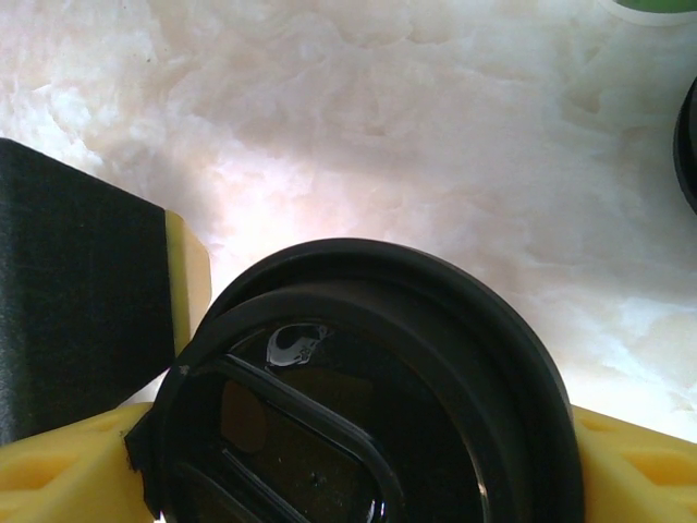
**i need the depth for the surface at 450,121
Answer in mm. Roughly is fine. Number only.**
186

**Which is at a greater distance from the camera, the surface at 596,126 or the surface at 173,149?**
surface at 173,149

**Now determine: the surface at 642,399 or the surface at 37,270, which is farther from the camera?**
surface at 642,399

